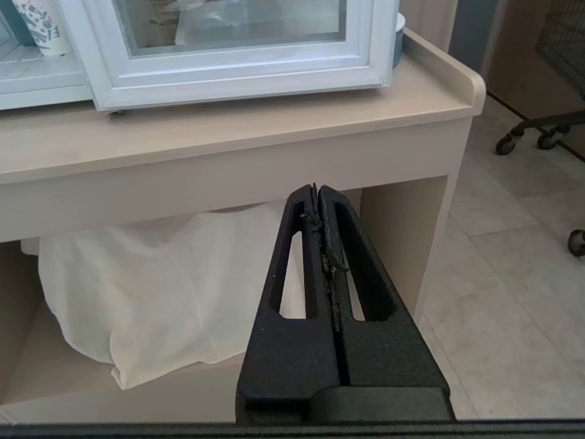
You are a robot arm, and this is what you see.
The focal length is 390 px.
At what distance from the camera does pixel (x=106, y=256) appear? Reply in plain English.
It's 26.5 in away.
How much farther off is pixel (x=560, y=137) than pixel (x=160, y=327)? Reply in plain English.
Estimated 45.5 in.
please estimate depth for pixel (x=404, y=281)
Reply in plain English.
I'd estimate 30.8 in.
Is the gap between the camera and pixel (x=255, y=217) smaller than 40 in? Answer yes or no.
yes
